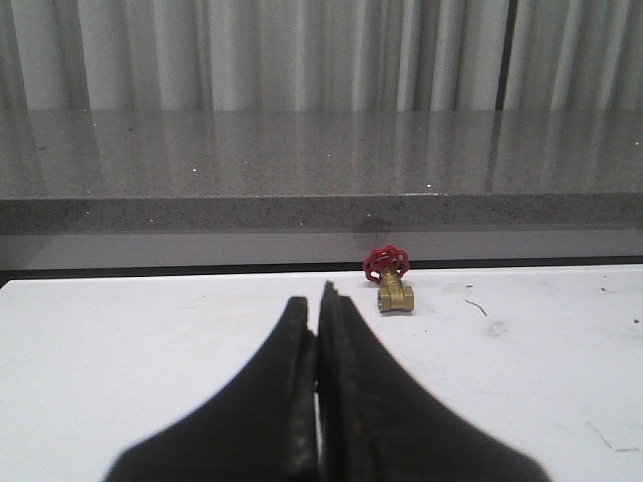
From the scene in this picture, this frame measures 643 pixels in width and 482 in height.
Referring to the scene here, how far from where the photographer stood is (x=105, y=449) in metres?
0.335

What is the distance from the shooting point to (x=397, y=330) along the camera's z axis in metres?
0.469

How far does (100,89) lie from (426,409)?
3.873ft

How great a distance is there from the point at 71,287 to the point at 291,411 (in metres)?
0.544

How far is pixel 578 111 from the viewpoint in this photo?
3.739 feet

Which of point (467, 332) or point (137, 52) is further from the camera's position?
point (137, 52)

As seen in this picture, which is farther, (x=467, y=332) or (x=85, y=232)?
(x=85, y=232)

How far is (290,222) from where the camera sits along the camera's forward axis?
563 mm

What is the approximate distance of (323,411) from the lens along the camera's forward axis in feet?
0.315

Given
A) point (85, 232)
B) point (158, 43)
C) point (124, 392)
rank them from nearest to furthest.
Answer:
1. point (124, 392)
2. point (85, 232)
3. point (158, 43)

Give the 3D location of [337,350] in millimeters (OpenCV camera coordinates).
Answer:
(3, 25, 92)

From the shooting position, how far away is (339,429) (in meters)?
0.076

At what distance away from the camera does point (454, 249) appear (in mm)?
593

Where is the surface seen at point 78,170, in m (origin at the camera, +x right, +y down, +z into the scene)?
(-0.316, -0.063, 0.644)

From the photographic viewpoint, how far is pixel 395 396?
0.250ft

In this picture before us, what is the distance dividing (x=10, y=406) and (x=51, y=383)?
32 millimetres

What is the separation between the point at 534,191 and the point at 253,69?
764 millimetres

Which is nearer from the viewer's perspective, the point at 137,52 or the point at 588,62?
the point at 137,52

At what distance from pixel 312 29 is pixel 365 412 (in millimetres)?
1116

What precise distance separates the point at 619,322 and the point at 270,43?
90.6 centimetres

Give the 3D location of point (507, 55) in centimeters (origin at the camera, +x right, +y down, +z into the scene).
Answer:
(42.7, -37.5, 114.2)

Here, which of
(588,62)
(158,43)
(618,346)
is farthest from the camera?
(588,62)

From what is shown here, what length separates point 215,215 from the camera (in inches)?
21.79
